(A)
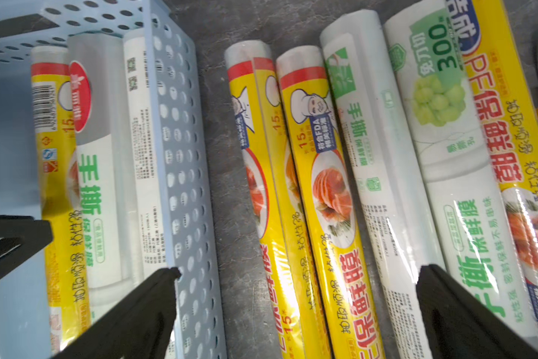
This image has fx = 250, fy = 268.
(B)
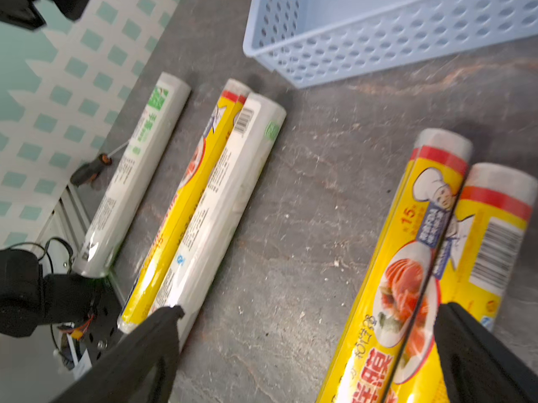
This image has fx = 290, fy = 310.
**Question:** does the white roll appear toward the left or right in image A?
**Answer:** right

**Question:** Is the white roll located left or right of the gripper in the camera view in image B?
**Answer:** left

